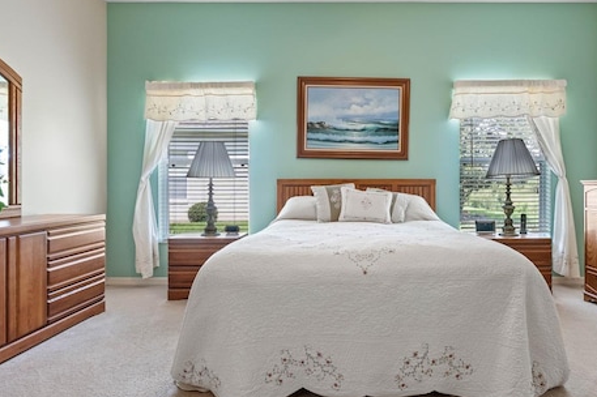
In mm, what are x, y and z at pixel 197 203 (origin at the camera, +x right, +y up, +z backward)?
(-1062, -53, -4936)

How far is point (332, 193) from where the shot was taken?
161 inches

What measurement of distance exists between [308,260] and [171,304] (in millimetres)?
2362

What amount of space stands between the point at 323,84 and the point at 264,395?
341 centimetres

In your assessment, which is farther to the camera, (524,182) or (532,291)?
(524,182)

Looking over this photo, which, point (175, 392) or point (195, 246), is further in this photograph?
point (195, 246)

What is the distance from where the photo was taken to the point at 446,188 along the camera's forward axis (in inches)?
182

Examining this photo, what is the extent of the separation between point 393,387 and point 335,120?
3.19 metres

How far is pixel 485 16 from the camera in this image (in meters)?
4.57

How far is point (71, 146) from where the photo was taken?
445cm

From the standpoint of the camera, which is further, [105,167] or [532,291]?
[105,167]

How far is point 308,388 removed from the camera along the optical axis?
206 cm

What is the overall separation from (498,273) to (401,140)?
280 cm

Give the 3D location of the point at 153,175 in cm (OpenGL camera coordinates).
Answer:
(-153, 24, -497)

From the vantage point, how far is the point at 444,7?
4.61 meters

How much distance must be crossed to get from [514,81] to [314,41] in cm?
212

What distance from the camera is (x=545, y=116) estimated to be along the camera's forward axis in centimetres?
445

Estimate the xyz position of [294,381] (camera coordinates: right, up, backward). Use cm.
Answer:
(-1, -85, -207)

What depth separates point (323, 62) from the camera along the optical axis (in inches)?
186

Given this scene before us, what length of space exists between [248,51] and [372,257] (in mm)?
3320

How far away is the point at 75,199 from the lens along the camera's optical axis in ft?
14.7
